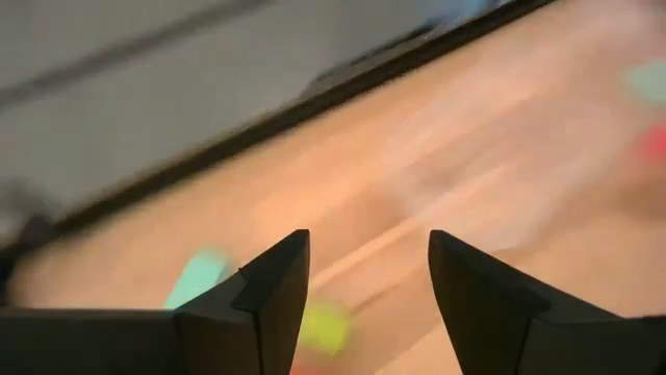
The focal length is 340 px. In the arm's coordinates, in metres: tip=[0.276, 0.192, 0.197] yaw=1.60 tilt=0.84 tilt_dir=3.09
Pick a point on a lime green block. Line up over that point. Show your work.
Lime green block: at (327, 323)
Spot straight below the gripper: (329, 323)
Error right in the picture ≈ -0.001 m
Error up in the picture ≈ 0.000 m
Picture right, in the arm's axes = (cos(yaw), sin(yaw)) = (cos(1.60), sin(1.60)) = (-0.029, 1.000)
Picture up, in the arm's axes = (-sin(yaw), cos(yaw)) = (-1.000, -0.029)
Move = error right × picture right + error up × picture up = -0.001 × (-0.029, 1.000) + 0.000 × (-1.000, -0.029) = (0.000, -0.001) m
New position = tip + move = (0.276, 0.192) + (0.000, -0.001) = (0.276, 0.191) m
Distance to move = √(0.000² + (-0.001)²) = 0.001 m
Lined up before the move (within 0.02 m)? 0.001 < 0.02, so yes
